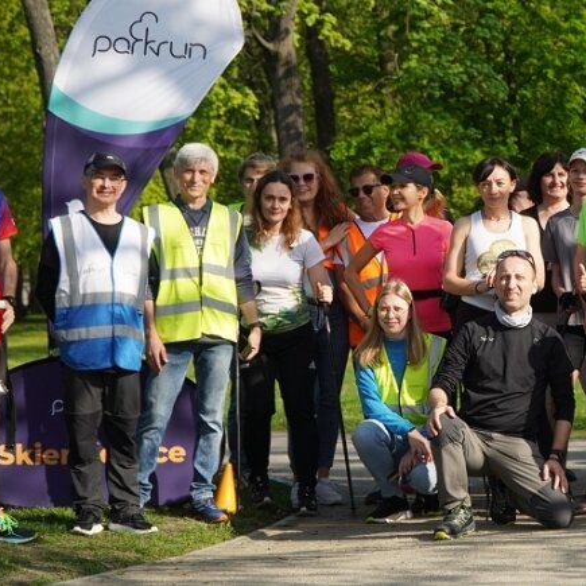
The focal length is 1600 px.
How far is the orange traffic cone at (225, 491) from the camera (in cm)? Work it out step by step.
Opposite edges: (226, 461), (231, 514)
True size: about 30.3 cm
Size in the image = sqrt((231 - 226)^2 + (514 - 461)^2) = 53 px
Distance from the camera = focal length * true size / size in the image = 1600 * 30.3 / 53 = 914.7 cm
